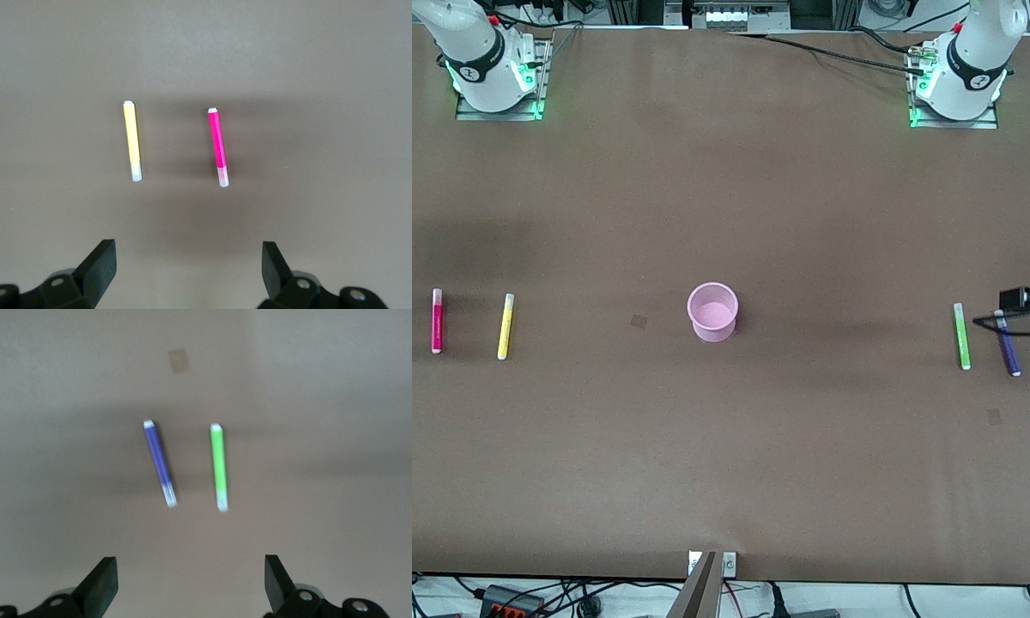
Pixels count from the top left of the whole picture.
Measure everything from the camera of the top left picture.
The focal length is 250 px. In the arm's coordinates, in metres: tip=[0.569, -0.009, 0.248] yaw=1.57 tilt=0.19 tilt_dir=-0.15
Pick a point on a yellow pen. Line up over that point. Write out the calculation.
Yellow pen: at (131, 141)
Spot straight below the gripper: (203, 144)
Gap right in the image ≈ -0.114 m
Gap up in the image ≈ 0.010 m
Image right, in the arm's axes = (cos(yaw), sin(yaw)) = (cos(1.57), sin(1.57)) = (0.001, 1.000)
Image up, in the arm's axes = (-sin(yaw), cos(yaw)) = (-1.000, 0.001)
Move = gap right × image right + gap up × image up = -0.114 × (0.001, 1.000) + 0.010 × (-1.000, 0.001) = (-0.010, -0.114) m
New position = tip + move = (0.569, -0.009) + (-0.010, -0.114) = (0.559, -0.123) m
Distance to move = √((-0.010)² + (-0.114)²) = 0.114 m
Already lined up (within 0.02 m)? 0.114 ≥ 0.02, so no
